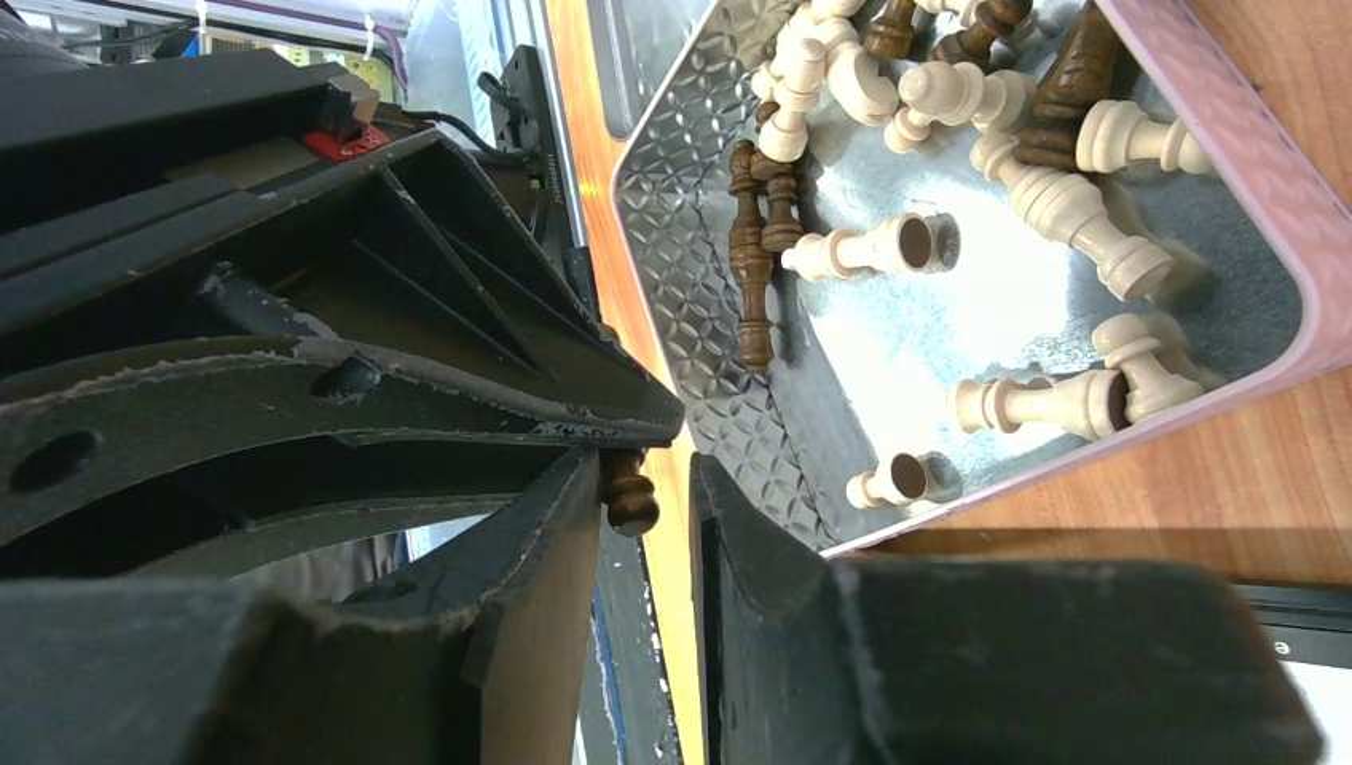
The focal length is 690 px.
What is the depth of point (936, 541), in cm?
22.3
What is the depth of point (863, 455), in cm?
24.4
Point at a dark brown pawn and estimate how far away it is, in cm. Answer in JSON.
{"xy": [1072, 88], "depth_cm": 16.0}
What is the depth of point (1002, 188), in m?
0.194
